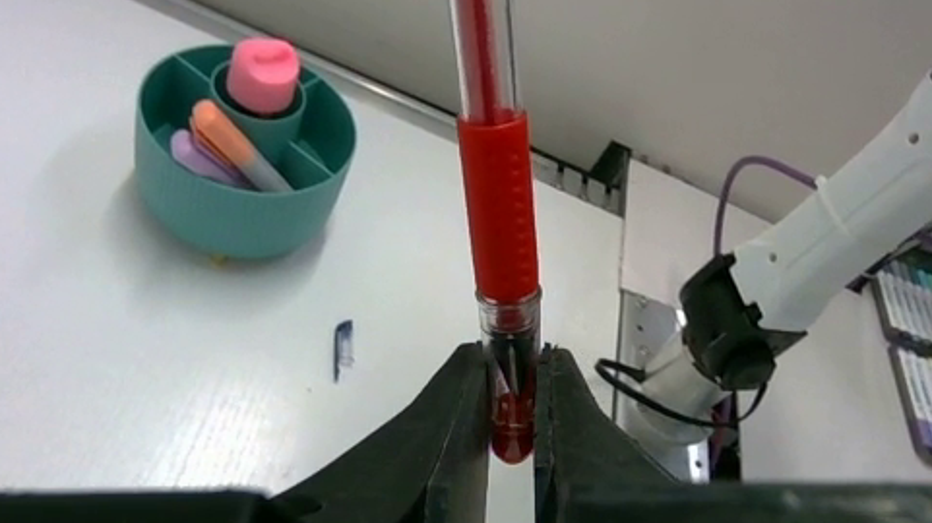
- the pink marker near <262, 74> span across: 4.4 cm
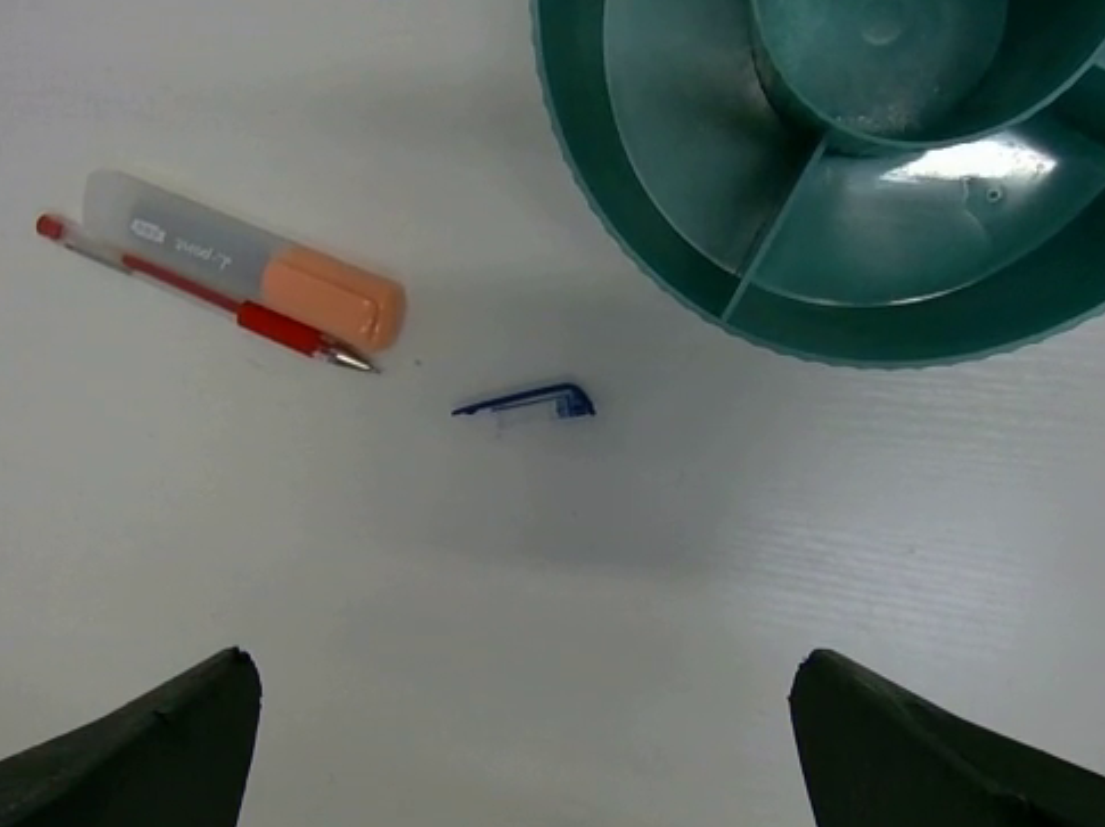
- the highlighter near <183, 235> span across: 2.6 cm
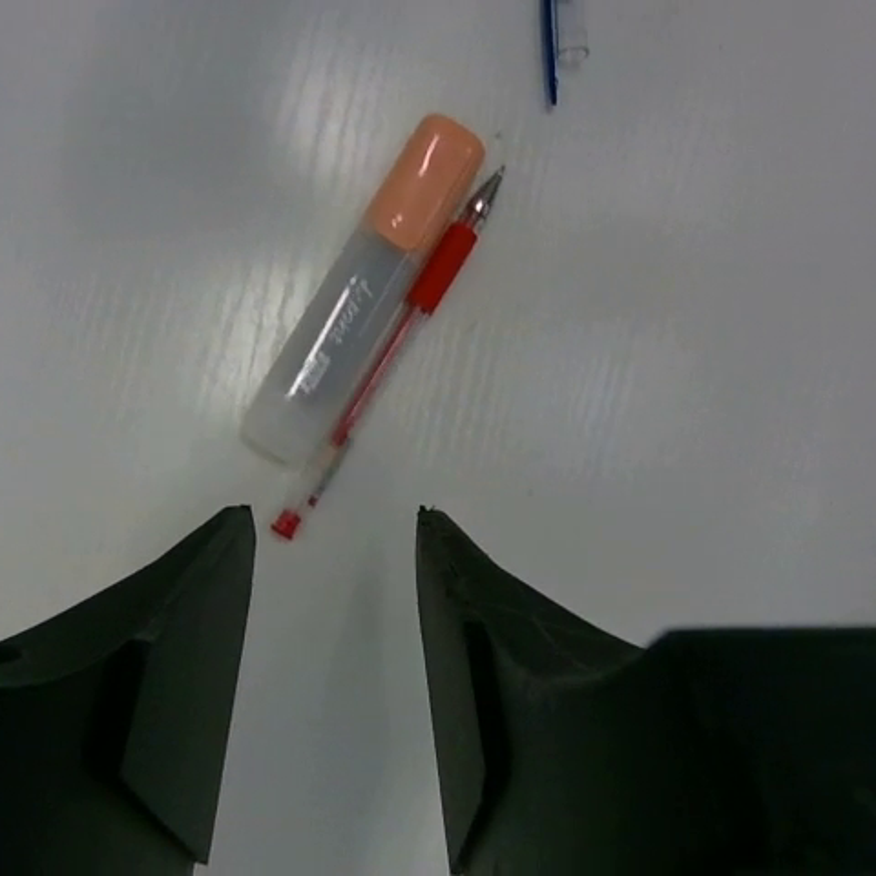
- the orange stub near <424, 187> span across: 2.3 cm
